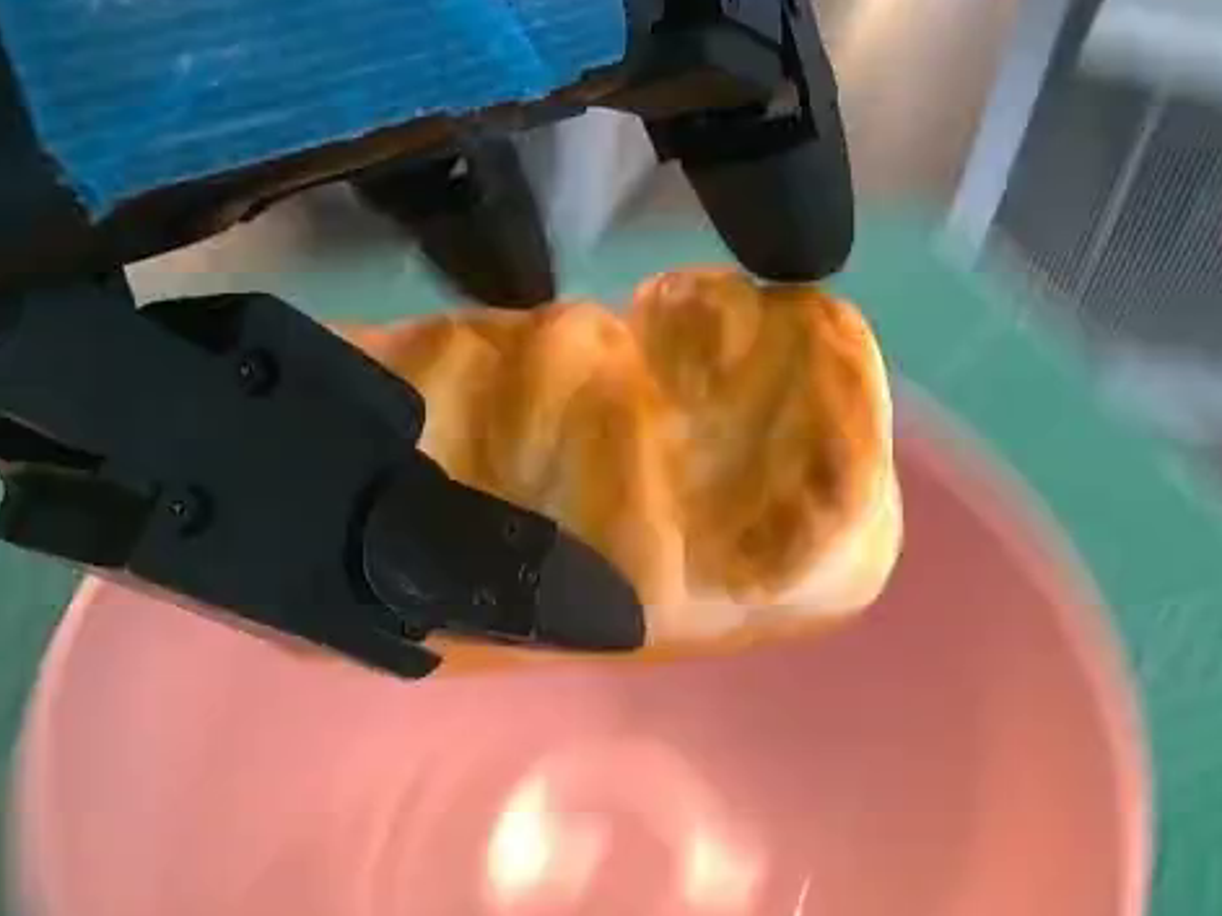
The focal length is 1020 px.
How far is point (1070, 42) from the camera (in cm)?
103.8
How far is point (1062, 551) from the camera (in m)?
0.339
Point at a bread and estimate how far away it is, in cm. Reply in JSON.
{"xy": [743, 473], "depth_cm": 13.8}
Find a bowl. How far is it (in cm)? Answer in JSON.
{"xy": [904, 795], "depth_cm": 23.5}
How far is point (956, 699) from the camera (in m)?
0.230
